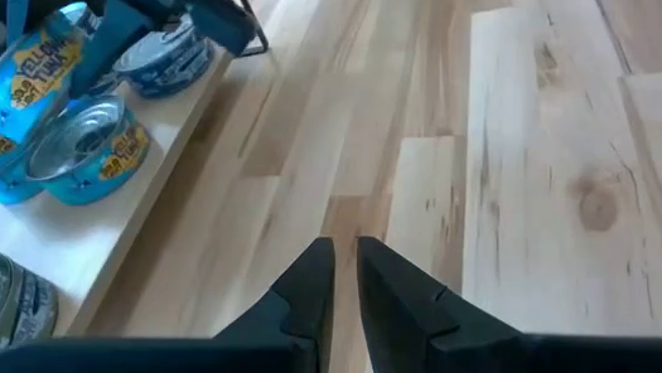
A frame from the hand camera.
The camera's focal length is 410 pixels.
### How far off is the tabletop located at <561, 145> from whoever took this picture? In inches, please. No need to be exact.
~10 inches.

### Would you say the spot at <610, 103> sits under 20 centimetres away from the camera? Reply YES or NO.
NO.

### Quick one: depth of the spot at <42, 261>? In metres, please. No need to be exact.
~0.26 metres.

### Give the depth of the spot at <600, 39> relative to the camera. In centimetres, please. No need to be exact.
~29 centimetres.

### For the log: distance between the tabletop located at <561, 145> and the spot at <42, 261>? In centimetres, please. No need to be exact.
~34 centimetres.

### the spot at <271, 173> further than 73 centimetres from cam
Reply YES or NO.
NO.

